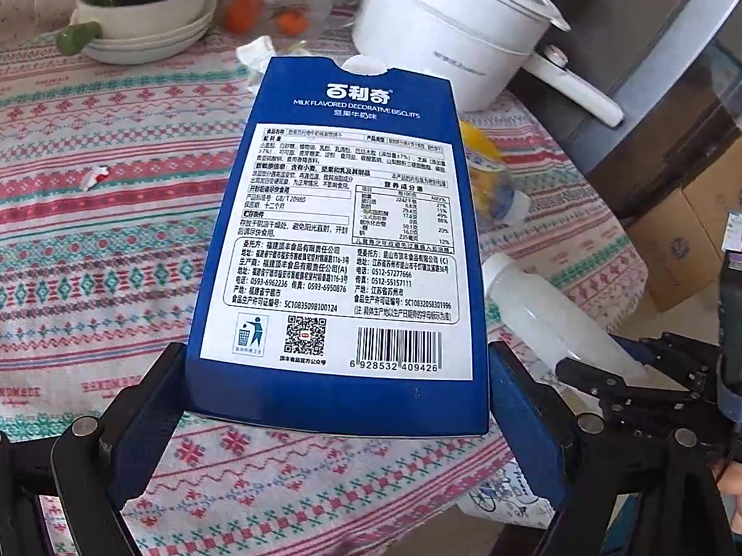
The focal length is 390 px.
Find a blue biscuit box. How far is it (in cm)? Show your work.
Location: (345, 228)
Opposite edges: (214, 235), (478, 260)
Apparent span = √((478 - 214)² + (260 - 235)²) = 265 px
Physical span ≈ 8.1 cm
Depth = focal length · physical span / apparent span = 390 · 8.1 / 265 = 11.9 cm
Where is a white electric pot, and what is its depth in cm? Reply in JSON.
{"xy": [450, 18], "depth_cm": 33.4}
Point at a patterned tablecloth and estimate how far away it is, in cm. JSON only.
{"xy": [44, 258], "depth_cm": 21.0}
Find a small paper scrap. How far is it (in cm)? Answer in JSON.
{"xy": [96, 177], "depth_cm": 25.6}
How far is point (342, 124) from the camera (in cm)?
13.6
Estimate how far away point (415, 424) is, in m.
0.089
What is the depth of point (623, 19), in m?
0.422
